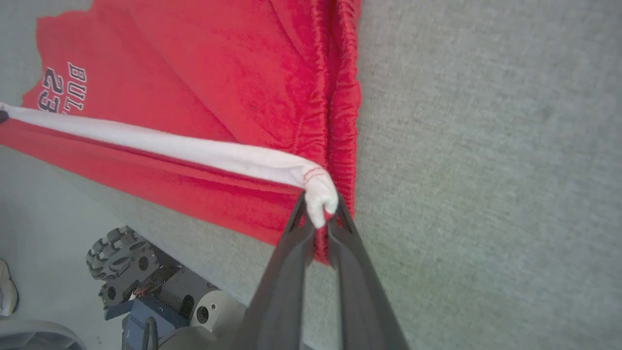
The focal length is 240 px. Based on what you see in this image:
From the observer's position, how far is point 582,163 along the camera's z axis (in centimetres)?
8.0

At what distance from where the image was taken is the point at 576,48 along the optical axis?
3.53 inches

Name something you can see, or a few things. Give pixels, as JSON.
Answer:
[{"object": "shorts", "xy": [218, 73]}]
